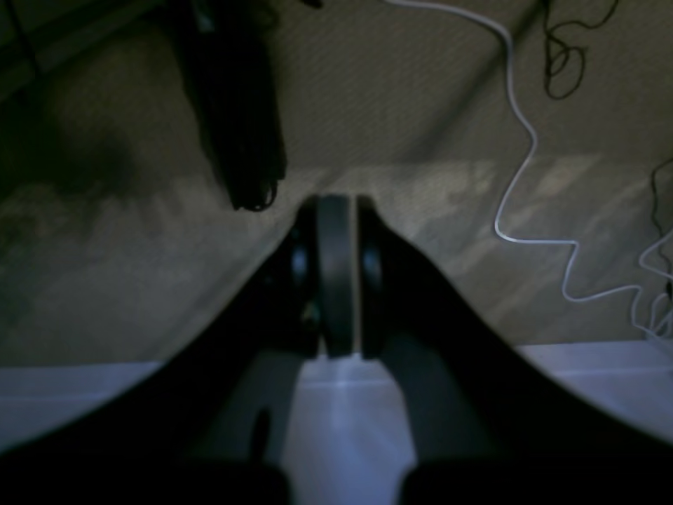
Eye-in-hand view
carpeted floor visible?

yes

